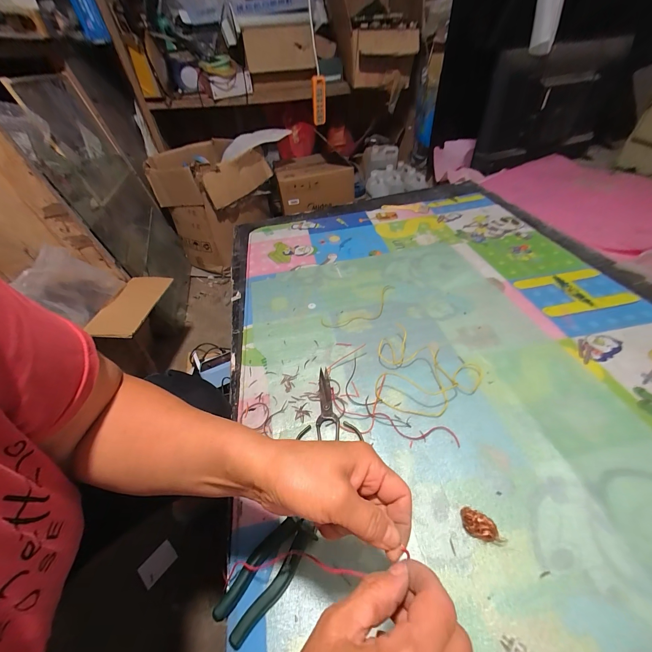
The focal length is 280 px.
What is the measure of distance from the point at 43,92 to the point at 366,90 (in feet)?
3.79

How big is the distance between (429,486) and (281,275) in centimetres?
61.8

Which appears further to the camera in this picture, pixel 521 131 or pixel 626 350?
pixel 521 131

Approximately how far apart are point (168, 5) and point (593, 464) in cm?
177.5

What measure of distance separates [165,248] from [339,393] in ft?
3.65

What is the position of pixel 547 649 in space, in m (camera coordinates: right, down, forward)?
(0.228, 0.334, 0.294)

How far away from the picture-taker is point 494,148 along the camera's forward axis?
1.31 meters

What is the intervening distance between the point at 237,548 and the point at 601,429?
562 millimetres

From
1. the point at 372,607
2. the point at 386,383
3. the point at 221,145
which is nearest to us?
the point at 372,607

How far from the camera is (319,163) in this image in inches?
53.15

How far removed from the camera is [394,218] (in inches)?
40.06

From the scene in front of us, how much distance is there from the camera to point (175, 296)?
1207 mm

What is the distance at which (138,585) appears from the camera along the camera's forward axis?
58.0 centimetres

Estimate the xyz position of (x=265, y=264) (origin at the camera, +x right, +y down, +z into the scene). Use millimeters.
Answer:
(-185, -188, 871)

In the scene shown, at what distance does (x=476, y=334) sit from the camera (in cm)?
60.2

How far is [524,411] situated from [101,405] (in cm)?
57.9

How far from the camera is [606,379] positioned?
0.50 metres

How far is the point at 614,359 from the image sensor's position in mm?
524

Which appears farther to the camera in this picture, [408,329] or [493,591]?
[408,329]

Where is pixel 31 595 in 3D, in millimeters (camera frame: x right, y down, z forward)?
(-197, 181, 191)

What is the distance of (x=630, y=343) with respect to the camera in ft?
1.80

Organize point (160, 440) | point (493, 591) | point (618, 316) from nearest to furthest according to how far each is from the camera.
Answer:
point (160, 440) < point (493, 591) < point (618, 316)

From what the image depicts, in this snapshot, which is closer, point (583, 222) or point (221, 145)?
point (583, 222)
